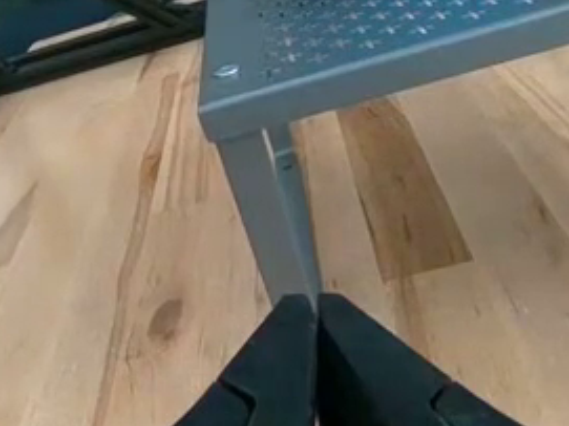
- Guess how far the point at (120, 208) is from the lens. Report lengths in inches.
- Approximately 18.1 inches.
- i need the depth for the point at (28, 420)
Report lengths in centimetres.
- Approximately 31.0 centimetres.
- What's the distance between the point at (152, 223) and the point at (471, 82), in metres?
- Approximately 0.239 metres.
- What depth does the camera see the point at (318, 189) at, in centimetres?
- Approximately 41.5 centimetres.
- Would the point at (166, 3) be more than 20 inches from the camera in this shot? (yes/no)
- Yes.
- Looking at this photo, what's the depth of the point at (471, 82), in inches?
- Approximately 18.8 inches.
